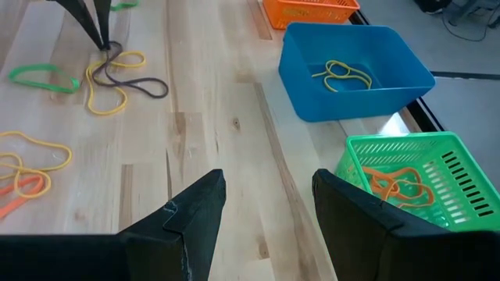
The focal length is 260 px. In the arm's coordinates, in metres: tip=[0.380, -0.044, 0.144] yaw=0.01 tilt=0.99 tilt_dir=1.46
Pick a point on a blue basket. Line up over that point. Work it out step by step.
Blue basket: pixel (313, 101)
Going straight down, the gripper lands at: (231, 253)
Gap right in the picture ~ 0.086 m
Gap up in the picture ~ 0.162 m
Picture right, in the arm's axes = (cos(yaw), sin(yaw)) = (cos(0.01), sin(0.01)) = (1.000, 0.010)
Picture up, in the arm's axes = (-sin(yaw), cos(yaw)) = (-0.010, 1.000)
Move = gap right * picture right + gap up * picture up = 0.086 * (1.000, 0.010) + 0.162 * (-0.010, 1.000) = (0.084, 0.163) m
Target = tip + move = (0.380, -0.044) + (0.084, 0.163) = (0.464, 0.119) m
Distance to move = sqrt(0.084**2 + 0.163**2) = 0.183 m
Lined up before the move (within 0.02 m)? 0.183 >= 0.02, so no
